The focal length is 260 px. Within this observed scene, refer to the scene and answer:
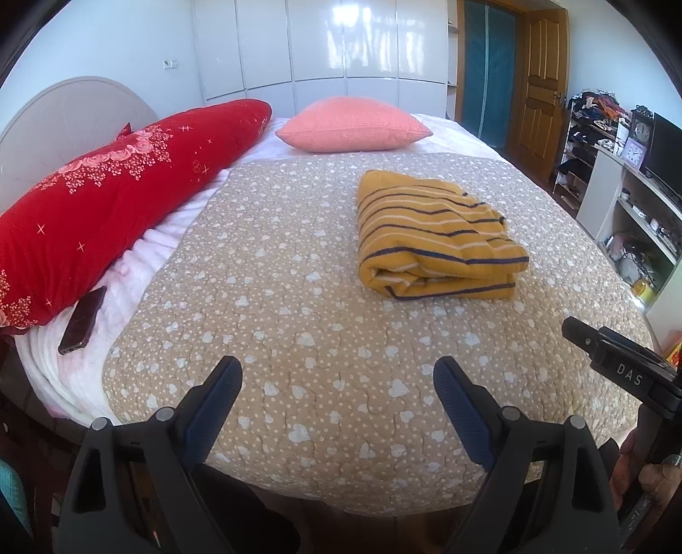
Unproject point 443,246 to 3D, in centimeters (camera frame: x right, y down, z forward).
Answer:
(11.1, -4.1, 25.8)

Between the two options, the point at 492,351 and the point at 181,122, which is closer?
the point at 492,351

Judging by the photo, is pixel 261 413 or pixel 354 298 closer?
pixel 261 413

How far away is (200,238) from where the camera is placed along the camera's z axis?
408 millimetres

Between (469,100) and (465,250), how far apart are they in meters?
3.237

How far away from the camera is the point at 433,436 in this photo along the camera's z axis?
7.51 inches

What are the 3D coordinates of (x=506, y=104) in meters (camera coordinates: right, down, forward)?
(2.087, -2.244, 2.144)

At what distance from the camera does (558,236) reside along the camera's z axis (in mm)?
372

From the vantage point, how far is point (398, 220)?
0.286 metres

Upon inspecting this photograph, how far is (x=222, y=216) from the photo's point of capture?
460mm

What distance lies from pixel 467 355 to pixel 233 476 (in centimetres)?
28.4

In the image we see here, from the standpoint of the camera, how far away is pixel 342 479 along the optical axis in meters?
0.185

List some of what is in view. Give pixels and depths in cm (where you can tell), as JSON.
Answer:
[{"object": "wooden door", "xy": [541, 85]}, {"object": "dark phone", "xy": [83, 326]}, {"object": "pink cushion", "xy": [354, 128], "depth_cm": 60.3}, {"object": "beige heart-print quilt", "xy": [299, 324], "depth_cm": 27.7}, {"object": "long red floral pillow", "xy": [107, 205]}]

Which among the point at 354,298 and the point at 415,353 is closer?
the point at 415,353

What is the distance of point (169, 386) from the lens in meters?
0.221

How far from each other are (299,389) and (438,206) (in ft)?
0.887

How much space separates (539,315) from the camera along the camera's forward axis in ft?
0.838

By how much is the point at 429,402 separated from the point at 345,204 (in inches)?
14.37
